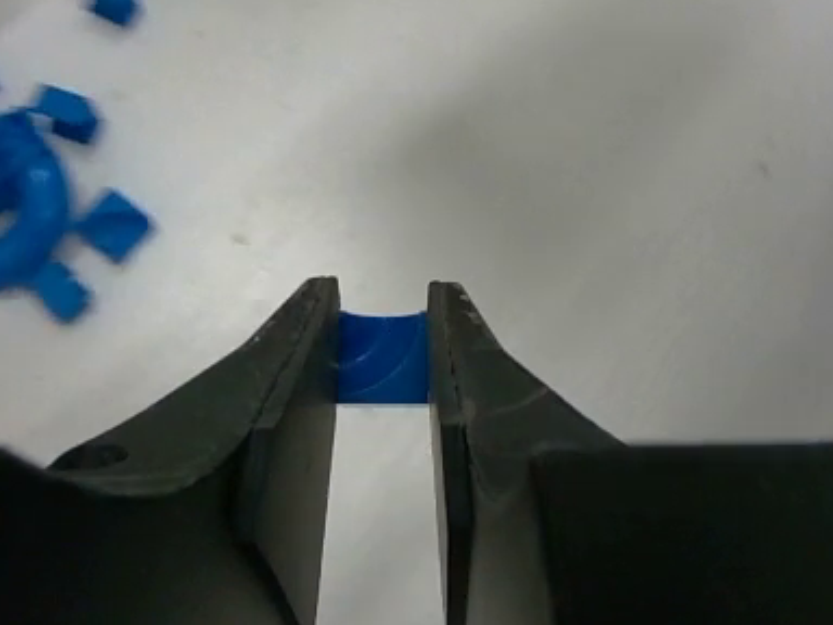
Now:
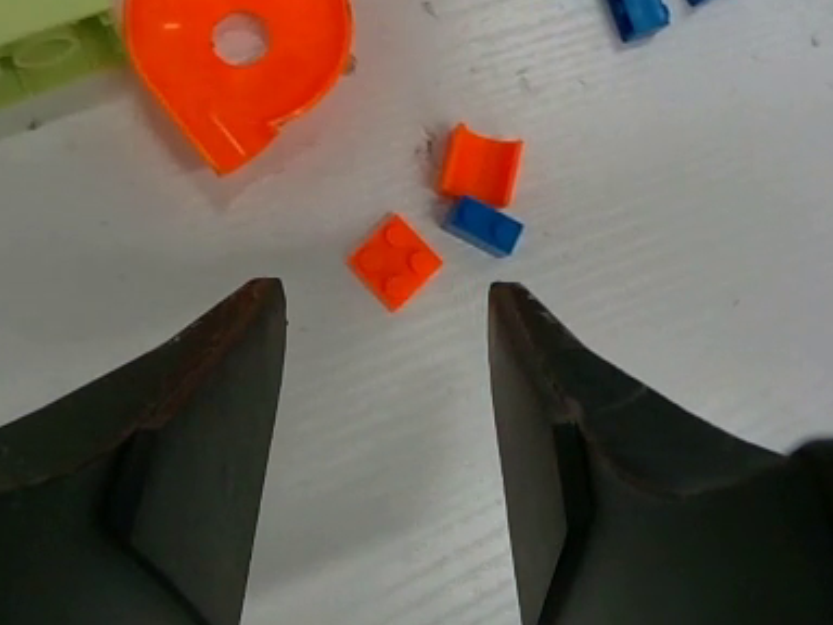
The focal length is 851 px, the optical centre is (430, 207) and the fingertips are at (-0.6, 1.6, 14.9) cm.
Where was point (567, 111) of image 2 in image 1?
[34, 409]
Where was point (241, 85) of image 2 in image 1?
out of view
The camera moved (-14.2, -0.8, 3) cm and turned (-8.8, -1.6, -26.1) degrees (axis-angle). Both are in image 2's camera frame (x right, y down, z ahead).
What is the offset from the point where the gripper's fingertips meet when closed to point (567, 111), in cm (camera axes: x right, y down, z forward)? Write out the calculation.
Same point in image 1: (34, 409)
Lens distortion: small
Without the rotation = (34, 409) rotated by (8.8, 1.6, 26.1) degrees = (47, 94)
Shift in x = 47 - 567 = -520 px
Pixels from centre = 47 - 430 = -383 px
Depth = (focal length * move right - pixels from centre * move ahead) / shift = (851 * (-14.2) - (-383) * 3) / (-520) = (-12084.2 - (-1149)) / (-520) = -10935.2 / (-520) = 21.0 cm
Right of the camera = (x - centre x) * depth / focal length = (567 - 430) * 21.0 / 851 = 3.4 cm
Down from the camera = (y - centre y) * depth / focal length = (111 - 207) * 21.0 / 851 = -2.4 cm
Offset = (right, down, depth) - fingertips = (3.4, -2.4, 21.0) - (-0.6, 1.6, 14.9) = (4.0, -4.0, 6.1) cm
Between the fingers? no
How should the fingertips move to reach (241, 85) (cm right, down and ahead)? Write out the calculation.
Same point in image 1: out of view, so can't triangulate
Depth by eye: about 18.3 cm
Right of the camera = (x - centre x) * depth / focal length = (241 - 430) * 18.3 / 851 = -4.1 cm
Down from the camera = (y - centre y) * depth / focal length = (85 - 207) * 18.3 / 851 = -2.6 cm
Offset = (right, down, depth) - fingertips = (-4.1, -2.6, 18.3) - (-0.6, 1.6, 14.9) = (-3.5, -4.2, 3.4) cm
Between the fingers? no
